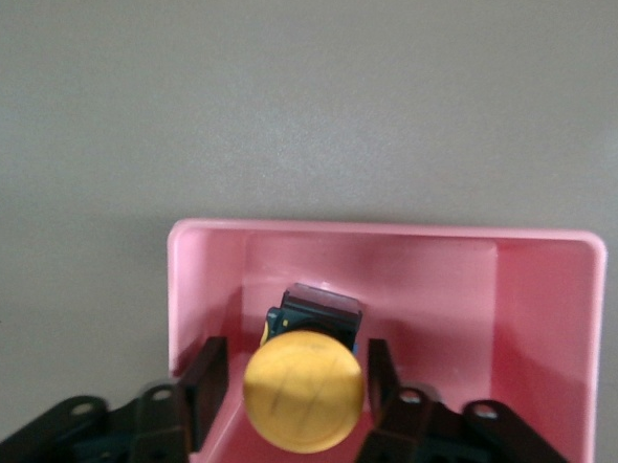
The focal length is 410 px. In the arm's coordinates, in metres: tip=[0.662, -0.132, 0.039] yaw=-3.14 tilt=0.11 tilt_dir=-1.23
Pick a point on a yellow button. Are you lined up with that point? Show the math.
Yellow button: at (303, 390)
Going straight down, the gripper lands at: (299, 360)
Gap right in the image ~ 0.004 m
Gap up in the image ~ 0.003 m
Image right, in the arm's axes = (cos(yaw), sin(yaw)) = (cos(-3.14), sin(-3.14)) = (-1.000, -0.002)
Image up, in the arm's axes = (-sin(yaw), cos(yaw)) = (0.002, -1.000)
Move = gap right * image right + gap up * image up = 0.004 * (-1.000, -0.002) + 0.003 * (0.002, -1.000) = (-0.004, -0.003) m
New position = tip + move = (0.662, -0.132) + (-0.004, -0.003) = (0.658, -0.135) m
Distance to move = sqrt((-0.004)**2 + (-0.003)**2) = 0.005 m
Lined up (within 0.02 m)? 0.005 < 0.02, so yes
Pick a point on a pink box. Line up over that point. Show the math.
Pink box: at (533, 306)
Going straight down, the gripper lands at: (299, 360)
Gap right in the image ~ 0.098 m
Gap up in the image ~ 0.019 m
Image right, in the arm's axes = (cos(yaw), sin(yaw)) = (cos(-3.14), sin(-3.14)) = (-1.000, -0.002)
Image up, in the arm's axes = (-sin(yaw), cos(yaw)) = (0.002, -1.000)
Move = gap right * image right + gap up * image up = 0.098 * (-1.000, -0.002) + 0.019 * (0.002, -1.000) = (-0.098, -0.019) m
New position = tip + move = (0.662, -0.132) + (-0.098, -0.019) = (0.564, -0.151) m
Distance to move = sqrt((-0.098)**2 + (-0.019)**2) = 0.100 m
Lined up already (within 0.02 m)? 0.100 >= 0.02, so no
